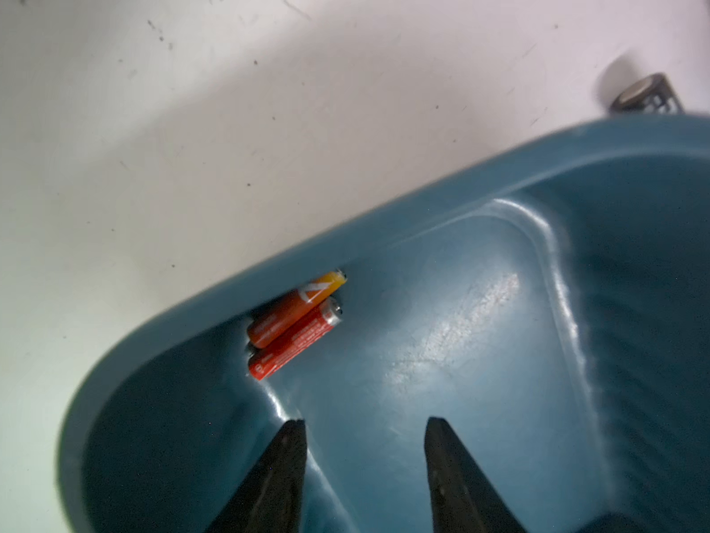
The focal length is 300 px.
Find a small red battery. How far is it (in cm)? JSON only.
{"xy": [308, 329], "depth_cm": 11.3}
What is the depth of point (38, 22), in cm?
9.4
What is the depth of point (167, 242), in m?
0.115
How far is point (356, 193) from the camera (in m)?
0.111
